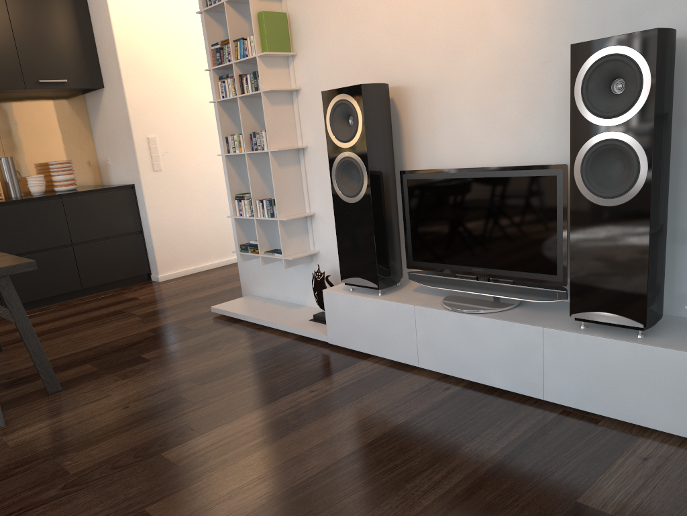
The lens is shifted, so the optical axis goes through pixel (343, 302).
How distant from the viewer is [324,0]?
3.13 metres

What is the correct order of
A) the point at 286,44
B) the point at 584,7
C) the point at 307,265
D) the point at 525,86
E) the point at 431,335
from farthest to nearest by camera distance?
1. the point at 307,265
2. the point at 286,44
3. the point at 431,335
4. the point at 525,86
5. the point at 584,7

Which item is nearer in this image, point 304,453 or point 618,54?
point 618,54

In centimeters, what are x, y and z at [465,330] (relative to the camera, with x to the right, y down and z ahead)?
(53, 12, 256)

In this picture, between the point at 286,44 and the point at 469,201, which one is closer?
the point at 469,201

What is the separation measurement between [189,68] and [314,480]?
4.51 metres

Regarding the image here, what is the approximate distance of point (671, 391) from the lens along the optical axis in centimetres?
200

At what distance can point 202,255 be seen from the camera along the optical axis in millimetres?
5715

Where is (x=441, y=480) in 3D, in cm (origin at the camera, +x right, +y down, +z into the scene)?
(32, 58, 195)

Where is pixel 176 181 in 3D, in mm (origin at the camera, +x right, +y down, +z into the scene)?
(-1526, -1112, 5431)

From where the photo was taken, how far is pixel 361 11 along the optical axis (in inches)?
117

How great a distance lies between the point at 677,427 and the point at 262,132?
2.60 m

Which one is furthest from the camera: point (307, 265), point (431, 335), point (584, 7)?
point (307, 265)

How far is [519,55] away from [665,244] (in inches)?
38.9

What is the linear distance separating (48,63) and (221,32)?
2.14 metres

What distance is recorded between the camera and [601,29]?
220 cm

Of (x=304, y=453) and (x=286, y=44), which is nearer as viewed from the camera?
(x=304, y=453)

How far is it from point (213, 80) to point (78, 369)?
74.7 inches

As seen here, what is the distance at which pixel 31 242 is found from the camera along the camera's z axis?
4.79 metres

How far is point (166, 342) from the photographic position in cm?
366

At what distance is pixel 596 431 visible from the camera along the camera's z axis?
2.15 meters

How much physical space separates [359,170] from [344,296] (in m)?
0.65

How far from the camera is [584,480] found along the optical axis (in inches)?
73.6
